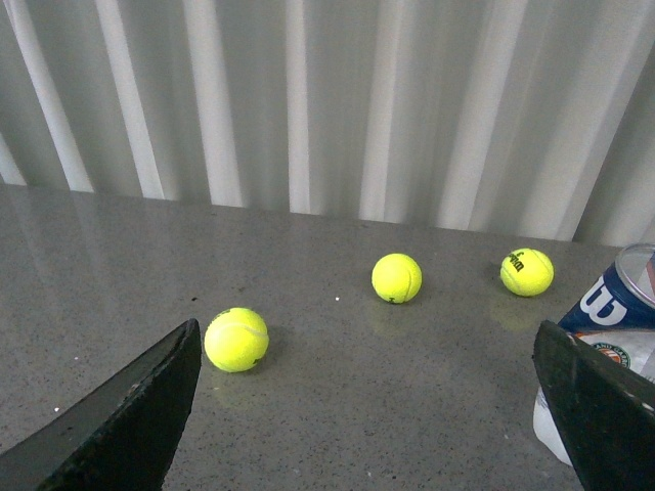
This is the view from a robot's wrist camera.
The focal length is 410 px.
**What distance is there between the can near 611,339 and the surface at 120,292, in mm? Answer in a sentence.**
As the crow flies, the can near 611,339 to the surface at 120,292 is 551 mm.

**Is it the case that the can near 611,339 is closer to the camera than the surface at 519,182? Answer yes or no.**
Yes

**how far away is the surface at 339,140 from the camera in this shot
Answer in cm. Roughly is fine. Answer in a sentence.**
The z-distance from the camera to the surface at 339,140 is 70 cm.

